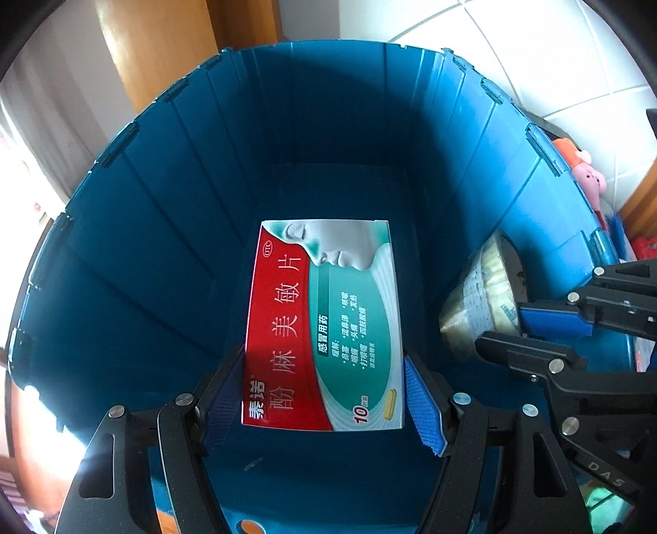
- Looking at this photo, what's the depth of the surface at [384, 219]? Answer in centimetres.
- 45.7 cm
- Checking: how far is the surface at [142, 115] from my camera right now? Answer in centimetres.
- 16.5 cm
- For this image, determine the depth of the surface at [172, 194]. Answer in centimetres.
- 23.7 cm
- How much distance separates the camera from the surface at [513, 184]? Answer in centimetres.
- 17.0 cm
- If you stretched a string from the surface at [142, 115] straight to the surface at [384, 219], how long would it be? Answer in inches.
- 16.6 in
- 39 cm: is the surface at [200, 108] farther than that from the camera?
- No
